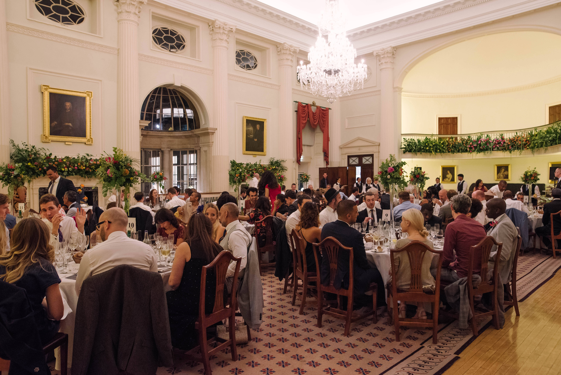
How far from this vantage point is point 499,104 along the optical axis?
18406mm

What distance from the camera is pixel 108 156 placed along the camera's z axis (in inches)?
303

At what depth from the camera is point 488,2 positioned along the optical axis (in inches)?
499

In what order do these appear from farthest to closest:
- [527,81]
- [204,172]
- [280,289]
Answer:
[527,81] > [204,172] > [280,289]

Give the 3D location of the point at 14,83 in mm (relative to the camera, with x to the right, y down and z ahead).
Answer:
(-6588, -2568, 9031)

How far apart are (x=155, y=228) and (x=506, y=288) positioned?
5.16 meters

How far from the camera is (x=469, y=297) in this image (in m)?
3.80

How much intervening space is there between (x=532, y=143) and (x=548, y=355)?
13696mm

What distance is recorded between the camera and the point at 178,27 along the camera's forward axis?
1259 cm

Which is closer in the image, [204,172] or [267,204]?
[267,204]

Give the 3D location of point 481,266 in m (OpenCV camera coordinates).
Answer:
(2.13, 0.84, 3.86)

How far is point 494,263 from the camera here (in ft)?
13.1

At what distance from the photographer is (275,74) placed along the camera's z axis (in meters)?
15.1

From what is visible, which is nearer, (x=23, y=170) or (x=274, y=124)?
(x=23, y=170)

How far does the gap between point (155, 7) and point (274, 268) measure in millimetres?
9541

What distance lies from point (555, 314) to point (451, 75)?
16646mm

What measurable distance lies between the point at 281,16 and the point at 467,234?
12.9 metres

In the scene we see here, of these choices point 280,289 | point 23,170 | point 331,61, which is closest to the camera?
point 280,289

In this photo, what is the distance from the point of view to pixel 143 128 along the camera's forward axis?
45.5ft

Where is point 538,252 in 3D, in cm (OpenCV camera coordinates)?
(554, 139, 783)

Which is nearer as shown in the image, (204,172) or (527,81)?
(204,172)

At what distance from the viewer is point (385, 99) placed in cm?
1555

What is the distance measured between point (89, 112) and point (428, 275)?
32.6ft
